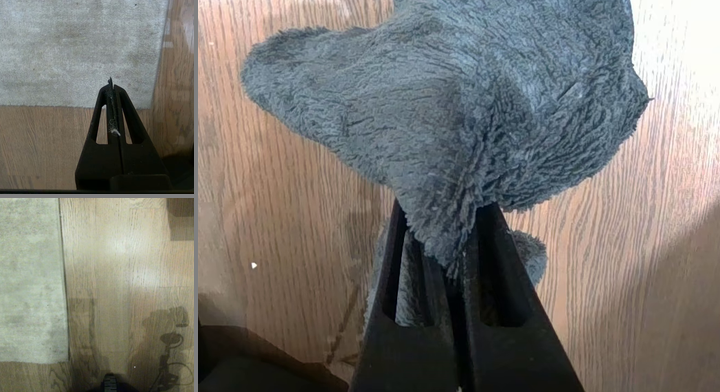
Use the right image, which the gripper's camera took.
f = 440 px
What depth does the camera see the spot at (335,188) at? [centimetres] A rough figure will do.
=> ~48 cm
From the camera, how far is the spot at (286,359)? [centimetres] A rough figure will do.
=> ~54 cm
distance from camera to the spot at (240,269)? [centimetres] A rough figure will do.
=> ~50 cm
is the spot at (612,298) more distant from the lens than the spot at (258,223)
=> yes
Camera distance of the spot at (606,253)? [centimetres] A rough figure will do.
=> ~54 cm
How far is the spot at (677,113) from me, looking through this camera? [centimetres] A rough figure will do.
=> ~49 cm
